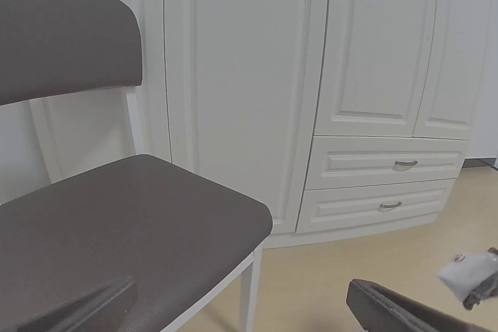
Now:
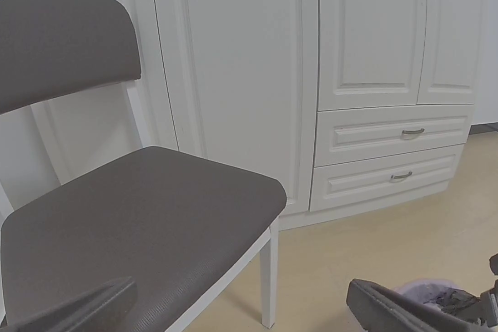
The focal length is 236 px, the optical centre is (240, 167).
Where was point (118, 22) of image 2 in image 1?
[125, 26]
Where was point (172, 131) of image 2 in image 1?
[166, 140]
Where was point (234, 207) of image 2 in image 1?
[220, 229]
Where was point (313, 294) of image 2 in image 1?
[291, 316]
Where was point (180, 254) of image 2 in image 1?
[160, 273]
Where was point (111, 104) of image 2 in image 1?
[109, 108]
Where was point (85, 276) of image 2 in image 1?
[64, 284]
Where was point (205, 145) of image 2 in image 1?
[198, 158]
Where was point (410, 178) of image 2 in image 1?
[399, 208]
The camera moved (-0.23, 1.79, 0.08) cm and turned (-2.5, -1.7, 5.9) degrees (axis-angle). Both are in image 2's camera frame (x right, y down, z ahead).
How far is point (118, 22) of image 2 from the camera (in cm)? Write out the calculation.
Same point in image 1: (125, 26)
Lens distortion: too large to triangulate
Depth ≈ 41.7 cm
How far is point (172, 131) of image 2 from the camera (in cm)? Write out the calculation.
Same point in image 1: (166, 140)
Lens distortion: small
With the camera's turn undone = (166, 140) rotated by (2.5, 1.7, -5.9) degrees = (170, 137)
Disparity in y = 137 - 131 = 6 px, too small to triangulate
Depth ≈ 61.1 cm
